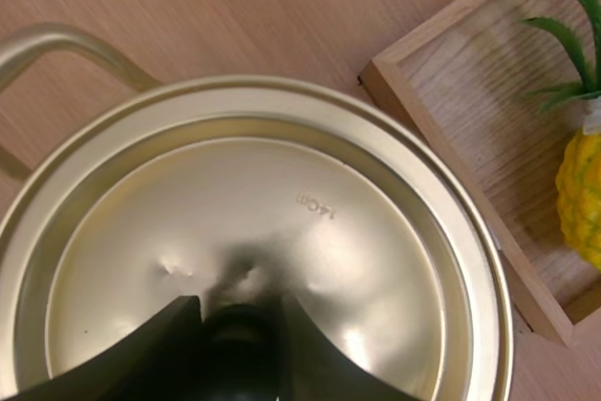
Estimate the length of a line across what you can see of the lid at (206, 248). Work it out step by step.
Physical size ≈ 16.3 cm
Edges: (2, 226), (503, 282)
Apparent size = √((503 - 2)² + (282 - 226)²) = 504 px
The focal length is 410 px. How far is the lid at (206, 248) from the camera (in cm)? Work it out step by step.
Depth = focal length · physical size / apparent size = 410 · 16.3 / 504 = 13.3 cm
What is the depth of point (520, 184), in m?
0.201
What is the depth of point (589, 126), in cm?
16.5
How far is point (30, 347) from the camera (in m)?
0.133
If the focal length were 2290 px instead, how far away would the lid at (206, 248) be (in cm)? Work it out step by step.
Depth = focal length · physical size / apparent size = 2290 · 16.3 / 504 = 74.1 cm
